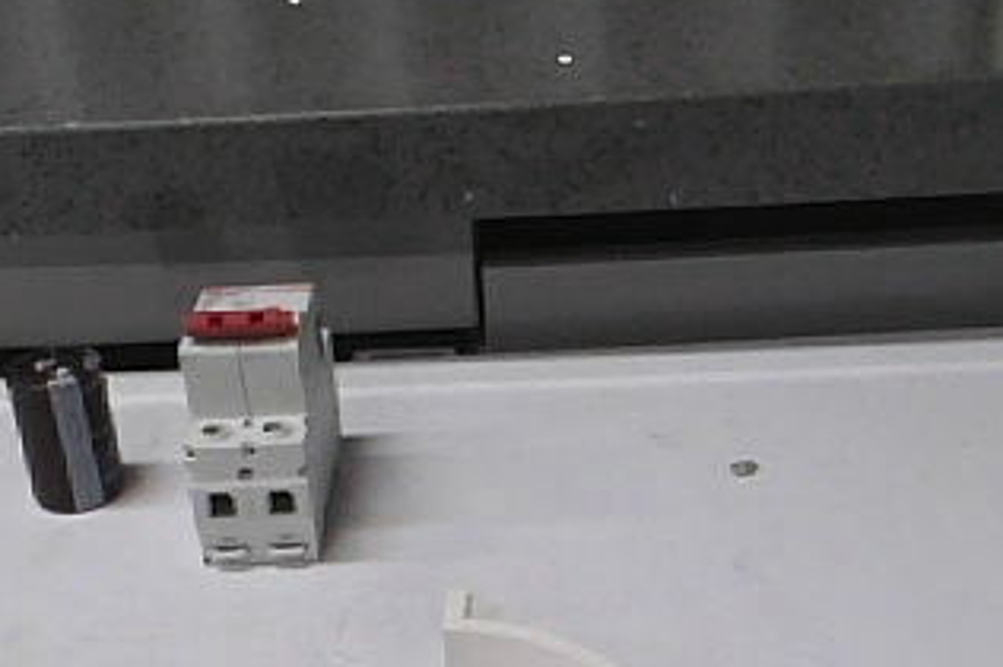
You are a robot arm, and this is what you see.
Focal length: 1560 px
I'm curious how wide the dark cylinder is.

29 millimeters

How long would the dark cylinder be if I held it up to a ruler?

52 millimeters

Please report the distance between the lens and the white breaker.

447 millimeters

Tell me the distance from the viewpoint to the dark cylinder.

483 millimeters

